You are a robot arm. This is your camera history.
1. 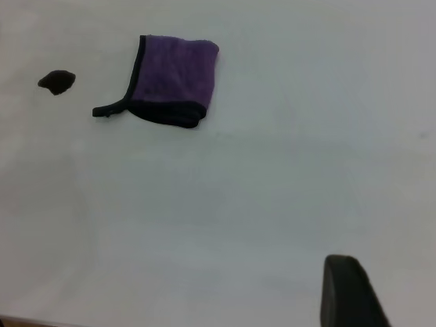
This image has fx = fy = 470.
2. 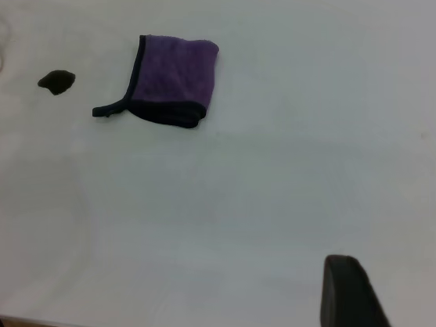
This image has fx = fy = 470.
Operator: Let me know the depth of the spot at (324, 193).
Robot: It's roughly 0.516 m from the lens.
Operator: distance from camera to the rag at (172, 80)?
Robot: I'd say 0.582 m.
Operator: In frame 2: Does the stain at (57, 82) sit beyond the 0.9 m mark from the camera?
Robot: No
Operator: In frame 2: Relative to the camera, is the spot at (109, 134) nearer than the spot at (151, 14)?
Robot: Yes
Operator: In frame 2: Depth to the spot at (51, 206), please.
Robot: It's 0.512 m away.
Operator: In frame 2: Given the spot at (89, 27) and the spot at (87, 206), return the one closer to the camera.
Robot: I'd say the spot at (87, 206).
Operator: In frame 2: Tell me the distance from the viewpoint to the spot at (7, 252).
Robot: It's roughly 0.488 m from the lens.
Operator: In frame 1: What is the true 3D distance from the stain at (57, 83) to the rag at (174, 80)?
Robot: Around 0.148 m.
